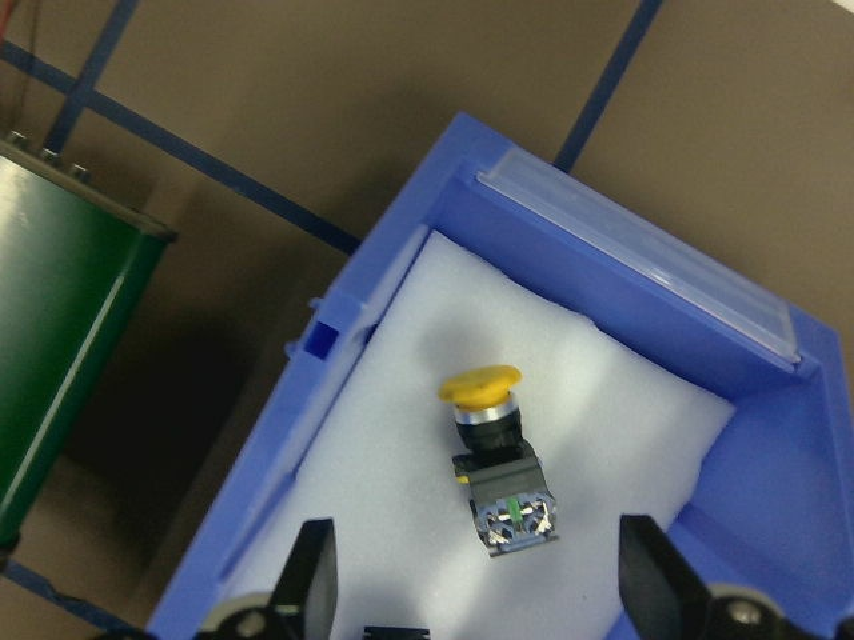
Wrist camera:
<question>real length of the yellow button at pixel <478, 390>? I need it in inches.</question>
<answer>1.5 in</answer>
